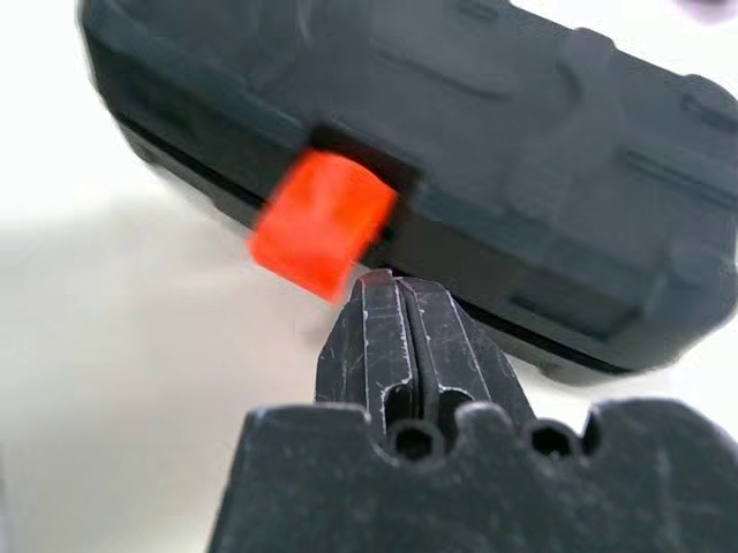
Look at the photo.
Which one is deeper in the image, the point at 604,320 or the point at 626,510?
point at 604,320
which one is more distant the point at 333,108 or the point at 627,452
point at 333,108
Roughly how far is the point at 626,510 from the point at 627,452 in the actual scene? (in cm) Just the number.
0.7
